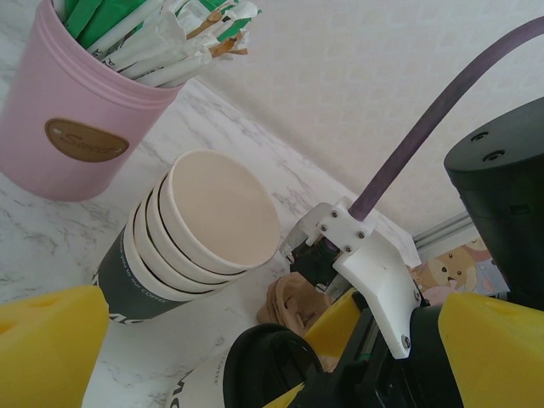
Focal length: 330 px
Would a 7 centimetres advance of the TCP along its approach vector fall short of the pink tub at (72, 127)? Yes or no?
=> yes
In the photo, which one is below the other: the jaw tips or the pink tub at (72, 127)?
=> the jaw tips
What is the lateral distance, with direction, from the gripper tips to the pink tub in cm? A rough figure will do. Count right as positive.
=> -15
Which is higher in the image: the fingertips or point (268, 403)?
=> the fingertips
